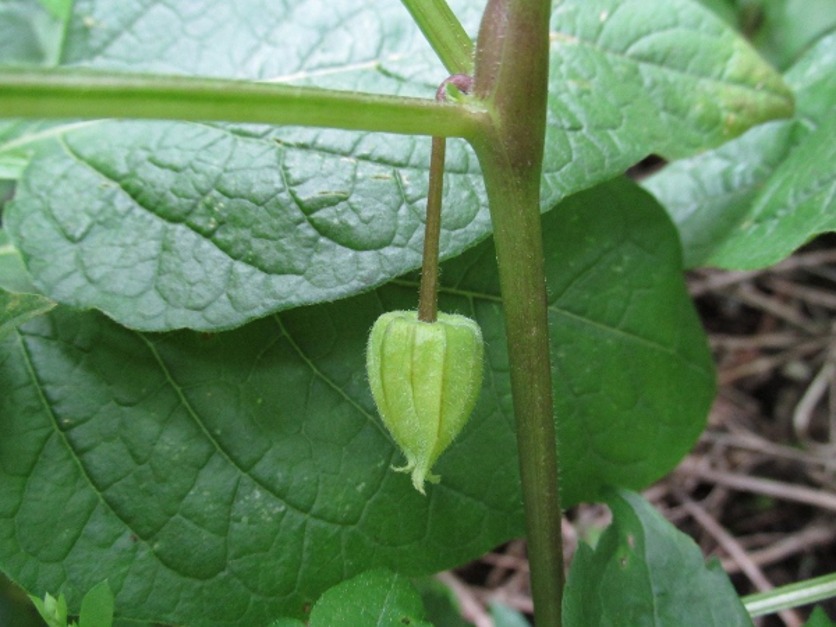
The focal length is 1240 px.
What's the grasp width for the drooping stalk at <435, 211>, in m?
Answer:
0.002 m
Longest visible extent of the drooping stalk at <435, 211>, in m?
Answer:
0.032 m
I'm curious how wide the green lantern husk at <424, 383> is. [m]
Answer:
0.015 m
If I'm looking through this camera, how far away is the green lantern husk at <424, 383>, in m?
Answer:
0.163 m
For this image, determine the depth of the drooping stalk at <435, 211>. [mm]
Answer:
158 mm
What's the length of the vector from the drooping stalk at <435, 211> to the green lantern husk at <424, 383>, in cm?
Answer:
2.3 cm
